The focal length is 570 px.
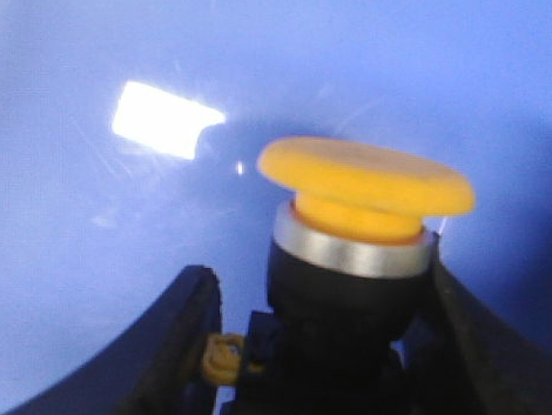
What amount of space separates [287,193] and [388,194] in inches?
2.68

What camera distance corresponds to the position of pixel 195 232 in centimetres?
16.5

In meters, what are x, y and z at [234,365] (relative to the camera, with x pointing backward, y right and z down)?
(-0.107, -0.007, 0.028)

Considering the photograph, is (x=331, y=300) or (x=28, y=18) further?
(x=28, y=18)

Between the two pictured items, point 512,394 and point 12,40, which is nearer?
point 512,394

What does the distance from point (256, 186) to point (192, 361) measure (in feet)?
0.233

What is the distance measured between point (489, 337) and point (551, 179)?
0.299 ft

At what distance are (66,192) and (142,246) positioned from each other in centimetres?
2.5

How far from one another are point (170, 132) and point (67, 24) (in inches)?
1.54

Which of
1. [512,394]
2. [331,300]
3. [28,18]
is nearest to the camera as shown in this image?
[512,394]

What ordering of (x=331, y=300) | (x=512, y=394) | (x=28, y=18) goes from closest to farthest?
(x=512, y=394) < (x=331, y=300) < (x=28, y=18)

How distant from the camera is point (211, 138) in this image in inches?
6.37

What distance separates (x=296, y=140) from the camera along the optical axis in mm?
117

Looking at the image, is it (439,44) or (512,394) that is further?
(439,44)

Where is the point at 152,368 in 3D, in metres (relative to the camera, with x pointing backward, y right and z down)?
(-0.082, -0.017, 0.022)

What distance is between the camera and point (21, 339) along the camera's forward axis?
169 millimetres

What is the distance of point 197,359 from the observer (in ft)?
0.344

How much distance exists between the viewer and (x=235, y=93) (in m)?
0.160

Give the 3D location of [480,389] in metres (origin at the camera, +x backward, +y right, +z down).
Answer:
(-0.082, 0.029, 0.026)

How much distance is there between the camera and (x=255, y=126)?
0.530ft

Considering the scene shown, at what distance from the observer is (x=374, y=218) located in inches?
3.98

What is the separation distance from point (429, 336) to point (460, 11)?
0.097 metres

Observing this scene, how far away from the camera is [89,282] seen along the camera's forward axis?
16.7cm
